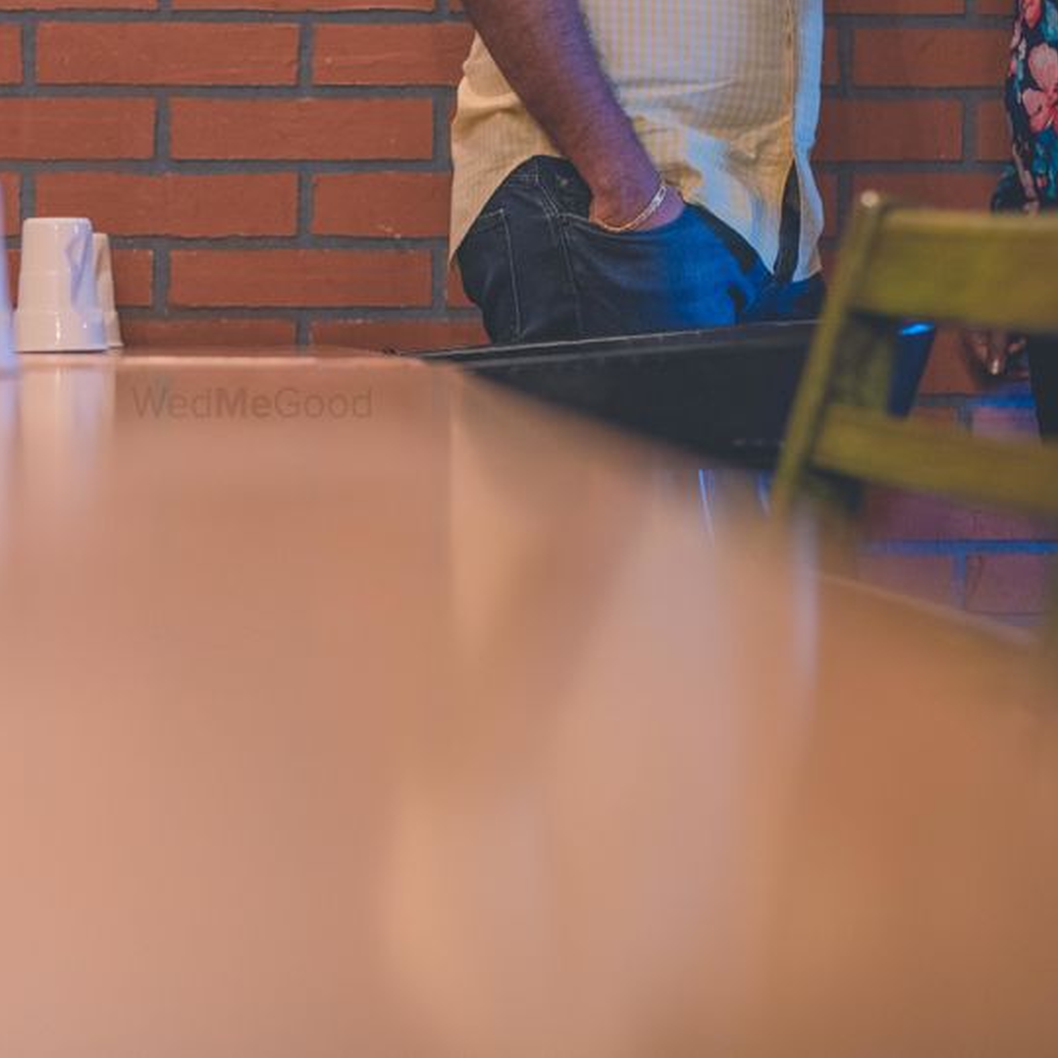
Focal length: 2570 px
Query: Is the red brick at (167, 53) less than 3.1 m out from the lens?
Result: yes
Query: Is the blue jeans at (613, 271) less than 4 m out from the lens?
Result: yes
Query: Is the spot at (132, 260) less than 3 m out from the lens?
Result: yes
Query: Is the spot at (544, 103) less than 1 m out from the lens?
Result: no
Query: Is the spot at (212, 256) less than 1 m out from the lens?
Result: no
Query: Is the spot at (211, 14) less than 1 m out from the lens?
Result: no
